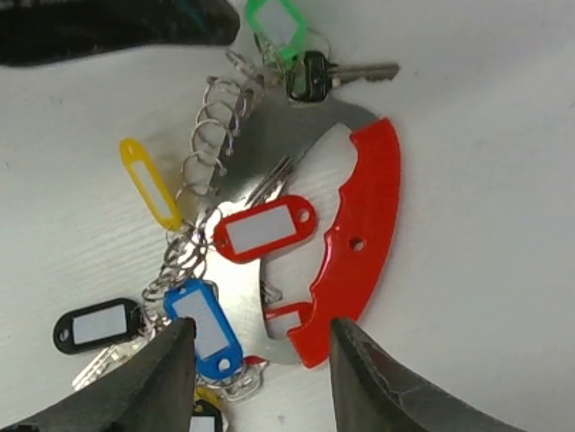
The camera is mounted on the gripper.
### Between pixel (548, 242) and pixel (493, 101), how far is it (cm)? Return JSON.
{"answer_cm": 6.7}

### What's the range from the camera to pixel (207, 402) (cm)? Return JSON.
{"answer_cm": 24.7}

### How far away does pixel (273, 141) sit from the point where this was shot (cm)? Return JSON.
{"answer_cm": 26.7}

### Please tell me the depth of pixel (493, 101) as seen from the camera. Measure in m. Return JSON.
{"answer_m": 0.254}

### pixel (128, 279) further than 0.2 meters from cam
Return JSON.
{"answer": true}

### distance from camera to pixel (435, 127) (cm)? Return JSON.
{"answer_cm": 25.6}

